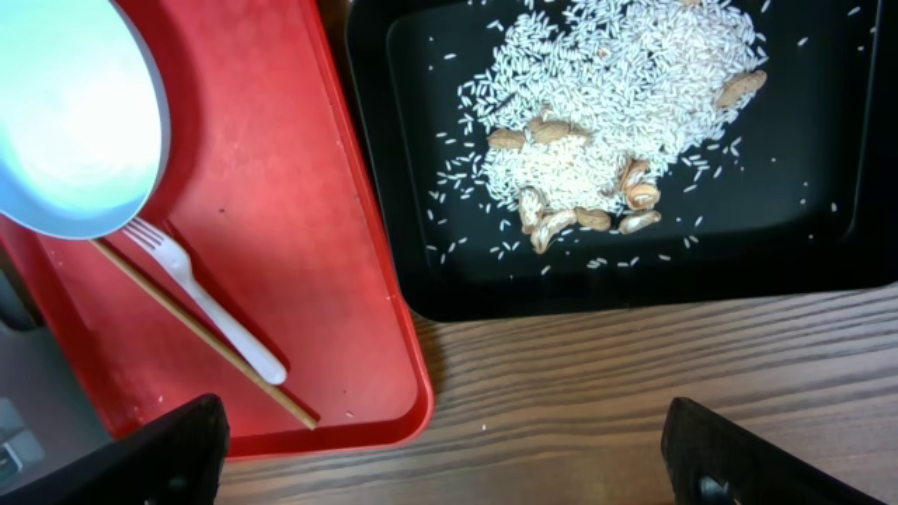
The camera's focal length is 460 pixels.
**Question:** In the approach direction, what's the distance between the fingertips and the wooden chopstick?
**Answer:** ~0.228m

**Question:** Does the black tray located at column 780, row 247 appear on the right-hand side relative to the gripper?
**Answer:** yes

**Question:** How far is the black tray from where the picture was taken?
**Answer:** ~0.262m

**Question:** lateral offset of the wooden chopstick from the gripper fingers?
**Answer:** left: 0.223m

